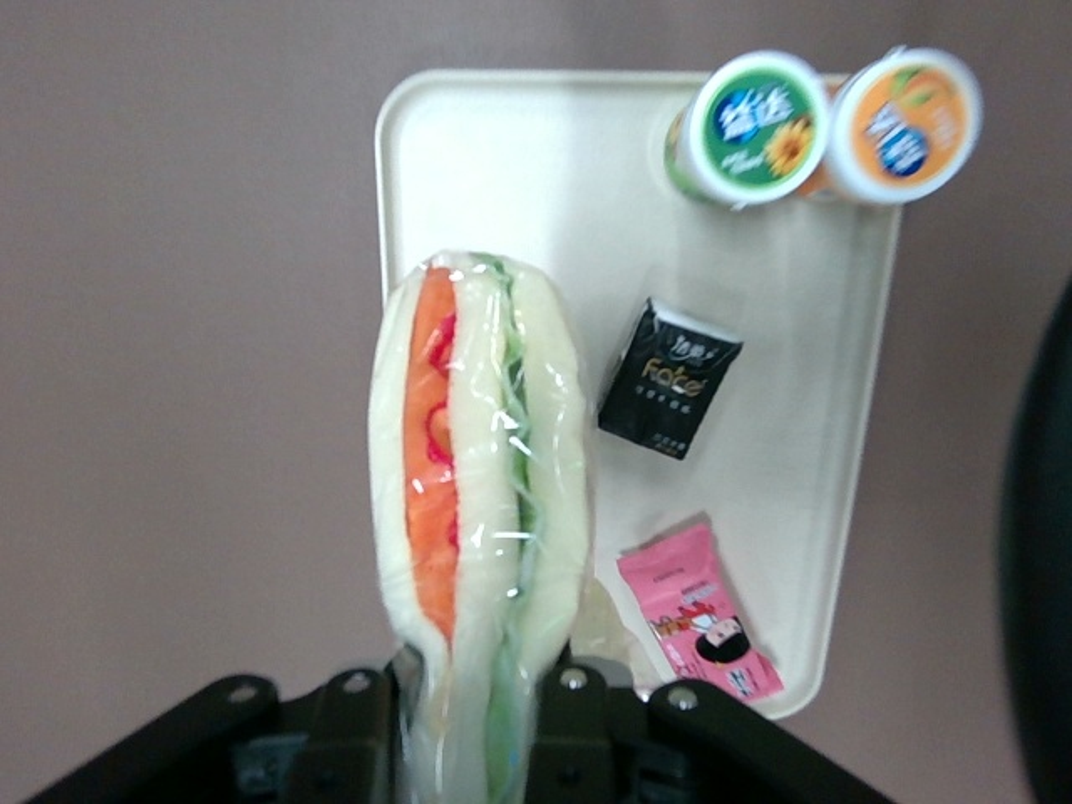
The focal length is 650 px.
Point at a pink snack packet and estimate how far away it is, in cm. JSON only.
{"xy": [697, 610], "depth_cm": 36.5}
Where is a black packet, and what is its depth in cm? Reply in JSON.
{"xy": [670, 377], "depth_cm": 33.5}
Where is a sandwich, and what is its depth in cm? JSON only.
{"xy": [483, 505], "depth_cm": 12.6}
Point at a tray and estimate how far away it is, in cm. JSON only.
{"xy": [486, 158], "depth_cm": 33.3}
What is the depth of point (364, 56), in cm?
32.3
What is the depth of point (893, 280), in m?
0.345
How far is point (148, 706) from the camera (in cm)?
44.3
